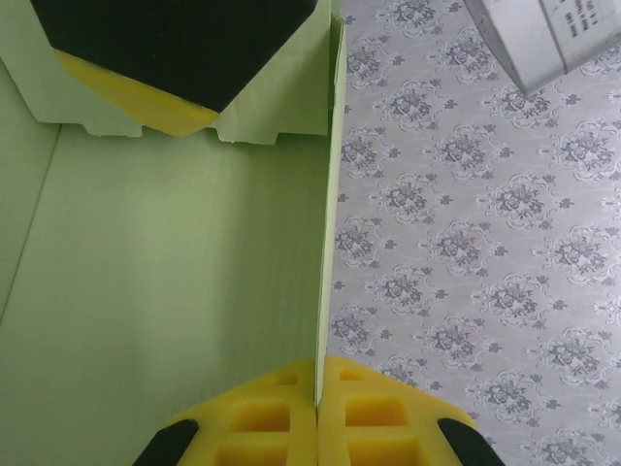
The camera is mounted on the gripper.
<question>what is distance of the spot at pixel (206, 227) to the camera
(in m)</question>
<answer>about 0.132 m</answer>
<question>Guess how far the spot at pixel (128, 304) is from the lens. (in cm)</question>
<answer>about 12.6 cm</answer>
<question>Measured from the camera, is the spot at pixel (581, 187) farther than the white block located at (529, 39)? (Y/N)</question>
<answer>Y</answer>
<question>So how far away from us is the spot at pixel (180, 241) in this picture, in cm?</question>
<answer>about 13.1 cm</answer>
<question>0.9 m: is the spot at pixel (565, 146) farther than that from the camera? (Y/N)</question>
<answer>N</answer>
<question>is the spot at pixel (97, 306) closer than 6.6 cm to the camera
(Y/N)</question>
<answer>N</answer>
